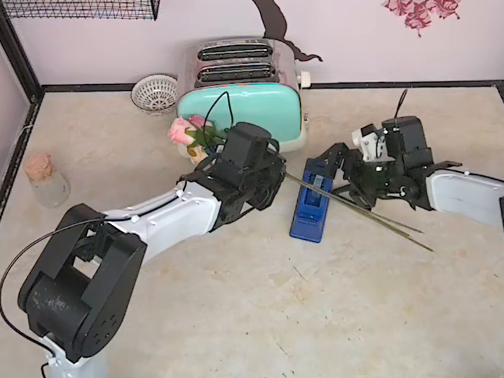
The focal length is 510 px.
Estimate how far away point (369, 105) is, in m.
1.203
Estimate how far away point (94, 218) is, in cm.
52.4
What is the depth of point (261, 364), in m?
0.833
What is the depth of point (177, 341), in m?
0.870
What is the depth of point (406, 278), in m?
0.931
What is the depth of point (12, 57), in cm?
115.2
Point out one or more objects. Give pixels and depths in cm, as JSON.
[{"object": "patterned ceramic bowl", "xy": [154, 92], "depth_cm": 119.2}, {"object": "glass jar with pink lid", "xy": [51, 186], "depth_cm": 98.5}]
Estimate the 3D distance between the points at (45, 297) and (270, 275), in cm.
49.9
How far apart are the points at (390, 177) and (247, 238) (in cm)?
30.4
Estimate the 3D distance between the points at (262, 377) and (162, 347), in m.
0.175
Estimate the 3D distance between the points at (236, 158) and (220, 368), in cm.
36.3
